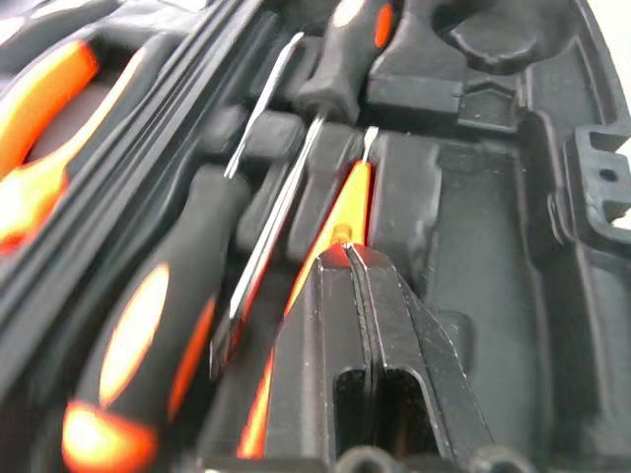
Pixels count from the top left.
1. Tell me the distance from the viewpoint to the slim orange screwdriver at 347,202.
I'd say 115 millimeters.
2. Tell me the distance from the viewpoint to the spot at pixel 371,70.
I'd say 157 millimeters.
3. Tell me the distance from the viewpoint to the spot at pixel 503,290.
I'd say 115 millimeters.
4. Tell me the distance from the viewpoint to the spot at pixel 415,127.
I'd say 150 millimeters.
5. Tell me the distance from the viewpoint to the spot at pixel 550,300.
I'd say 108 millimeters.
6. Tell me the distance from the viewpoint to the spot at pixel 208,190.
I'd say 118 millimeters.
